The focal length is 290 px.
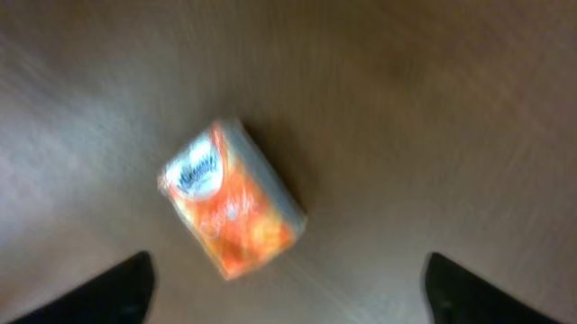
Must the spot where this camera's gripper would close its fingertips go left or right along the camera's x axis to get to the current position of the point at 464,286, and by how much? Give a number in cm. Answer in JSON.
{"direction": "right", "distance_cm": 4.4}

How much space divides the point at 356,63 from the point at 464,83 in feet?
0.181

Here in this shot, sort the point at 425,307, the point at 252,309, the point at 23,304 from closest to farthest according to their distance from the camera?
the point at 425,307, the point at 252,309, the point at 23,304

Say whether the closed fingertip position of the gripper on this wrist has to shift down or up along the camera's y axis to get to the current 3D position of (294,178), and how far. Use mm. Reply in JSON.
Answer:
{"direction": "up", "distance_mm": 24}

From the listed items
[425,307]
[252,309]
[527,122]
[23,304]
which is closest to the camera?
[527,122]

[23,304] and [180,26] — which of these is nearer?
[180,26]

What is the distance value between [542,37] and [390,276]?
14.4 centimetres

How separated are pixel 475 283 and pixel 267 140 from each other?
0.411 ft

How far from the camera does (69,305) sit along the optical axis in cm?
6.2

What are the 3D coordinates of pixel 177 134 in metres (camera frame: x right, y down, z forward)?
(-0.069, -0.017, 0.186)

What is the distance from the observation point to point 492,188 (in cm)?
15.2

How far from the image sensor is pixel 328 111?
0.537ft

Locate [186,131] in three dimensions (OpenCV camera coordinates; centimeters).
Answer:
(-6.3, -1.8, 18.4)

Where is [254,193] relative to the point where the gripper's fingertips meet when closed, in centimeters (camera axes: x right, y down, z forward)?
(-1.6, -1.8, 6.0)

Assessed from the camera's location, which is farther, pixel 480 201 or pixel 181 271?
pixel 181 271

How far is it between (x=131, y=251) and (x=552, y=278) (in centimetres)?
25.8

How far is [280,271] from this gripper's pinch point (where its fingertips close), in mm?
98

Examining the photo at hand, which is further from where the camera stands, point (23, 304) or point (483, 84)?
point (23, 304)

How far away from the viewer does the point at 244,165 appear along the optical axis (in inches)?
6.07

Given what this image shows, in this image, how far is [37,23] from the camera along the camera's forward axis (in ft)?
0.638

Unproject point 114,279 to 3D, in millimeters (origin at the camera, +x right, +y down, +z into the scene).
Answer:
(-44, 31, 75)

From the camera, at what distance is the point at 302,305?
18.7 centimetres

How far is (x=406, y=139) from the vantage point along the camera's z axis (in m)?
0.157

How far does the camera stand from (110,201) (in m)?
0.205

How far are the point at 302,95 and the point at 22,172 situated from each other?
21.9cm

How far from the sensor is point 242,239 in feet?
0.525

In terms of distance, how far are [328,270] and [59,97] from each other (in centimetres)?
21.5
